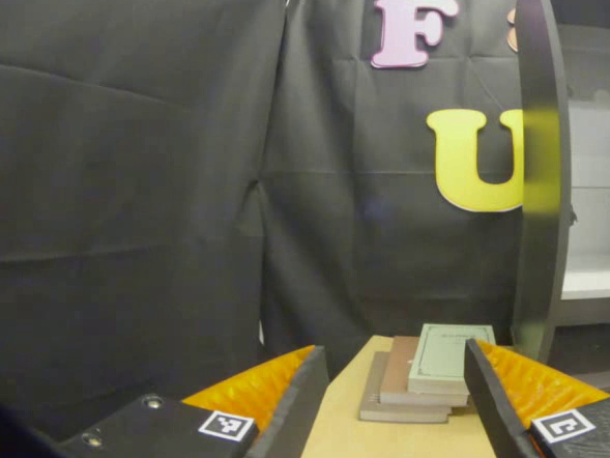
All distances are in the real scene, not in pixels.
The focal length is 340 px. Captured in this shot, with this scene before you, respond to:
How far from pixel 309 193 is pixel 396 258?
1.130 feet

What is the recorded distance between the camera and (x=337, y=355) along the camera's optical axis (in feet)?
3.477

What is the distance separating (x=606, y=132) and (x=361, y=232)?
751 mm

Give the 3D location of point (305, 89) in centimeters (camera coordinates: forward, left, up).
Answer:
(97.4, 2.0, 50.2)

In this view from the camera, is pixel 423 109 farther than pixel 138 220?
Yes

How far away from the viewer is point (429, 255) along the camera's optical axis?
2.937 feet

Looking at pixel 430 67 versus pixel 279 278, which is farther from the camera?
pixel 279 278

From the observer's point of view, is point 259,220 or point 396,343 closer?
point 396,343

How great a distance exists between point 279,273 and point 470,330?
606 millimetres

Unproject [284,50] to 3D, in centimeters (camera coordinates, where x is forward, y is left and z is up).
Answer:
(99.6, 11.2, 69.3)

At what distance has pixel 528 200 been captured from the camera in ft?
1.761

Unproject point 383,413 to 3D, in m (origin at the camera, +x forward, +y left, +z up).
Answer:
(0.549, -0.121, -0.425)

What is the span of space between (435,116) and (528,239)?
1.680 feet

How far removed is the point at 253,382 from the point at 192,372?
858 mm

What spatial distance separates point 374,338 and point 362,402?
0.413m

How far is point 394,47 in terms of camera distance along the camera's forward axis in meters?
0.878

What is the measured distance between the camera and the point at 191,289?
2.772ft

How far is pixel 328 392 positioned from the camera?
0.692m

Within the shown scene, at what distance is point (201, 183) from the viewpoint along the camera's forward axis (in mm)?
867

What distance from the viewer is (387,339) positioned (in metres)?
0.967

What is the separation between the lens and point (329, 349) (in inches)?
41.73
